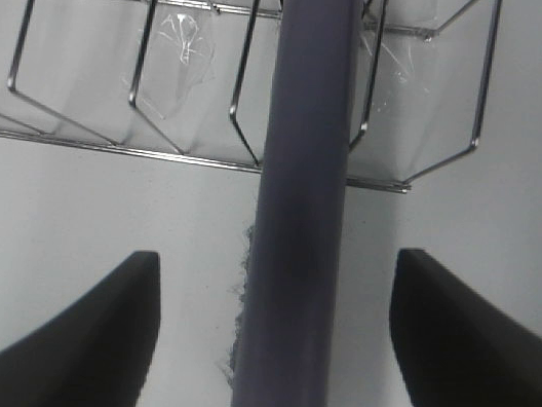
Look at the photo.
> What up/down adjustment of the end effector, in its own frame, centers it on the brush handle located at (282, 358)?
0.039 m down relative to the gripper axis.
> What's the distance from the claw tips to the rack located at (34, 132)?
0.202 m, roughly.
> Compute the distance along the gripper's forward axis from the finger tips to the brush handle located at (282, 358).
Something like 0.020 m.
